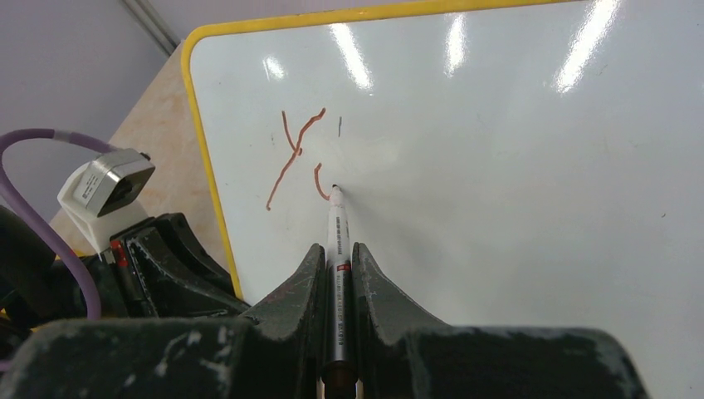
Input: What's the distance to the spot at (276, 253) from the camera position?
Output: I'd say 25.8 cm.
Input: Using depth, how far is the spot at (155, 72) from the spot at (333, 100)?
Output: ~68.4 cm
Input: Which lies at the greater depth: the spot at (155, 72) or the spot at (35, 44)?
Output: The spot at (155, 72).
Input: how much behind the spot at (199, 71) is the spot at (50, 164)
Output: By about 36.3 cm.
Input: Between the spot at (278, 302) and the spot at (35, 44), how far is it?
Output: Looks like 69.9 cm.
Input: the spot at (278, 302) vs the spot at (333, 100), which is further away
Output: The spot at (333, 100) is the farther one.
